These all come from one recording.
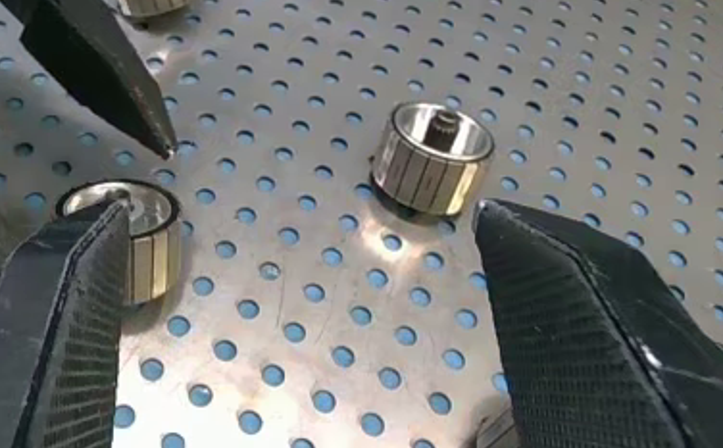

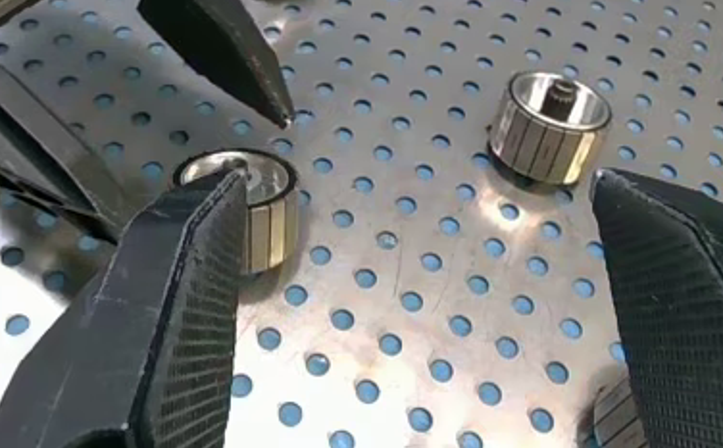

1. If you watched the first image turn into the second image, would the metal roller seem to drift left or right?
right
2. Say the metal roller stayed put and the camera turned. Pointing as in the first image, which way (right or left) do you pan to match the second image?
left
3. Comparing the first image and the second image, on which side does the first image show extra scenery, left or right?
right
